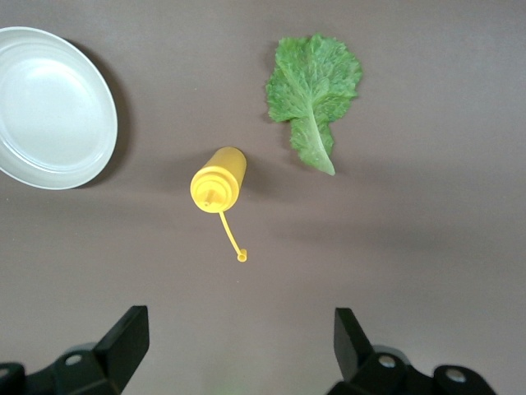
> Numbering them 1 and 2 from the left in this photo, which gets number 1, the ruffled green lettuce leaf at pixel (314, 83) or the yellow squeeze bottle at pixel (218, 179)?
a) the yellow squeeze bottle
b) the ruffled green lettuce leaf
a) the yellow squeeze bottle
> Panning a tight window horizontally from the ruffled green lettuce leaf at pixel (314, 83) toward the yellow squeeze bottle at pixel (218, 179): is that a pan to the left or right?
a) right
b) left
b) left
> Relative to the beige plate at pixel (54, 107), is steering to the left a move toward or away from it?
a) toward
b) away from
a) toward
> With sorted(objs, key=lambda o: o.x), would the beige plate at pixel (54, 107) appear after or before a detection at the image's centre column?
a) after
b) before
b) before
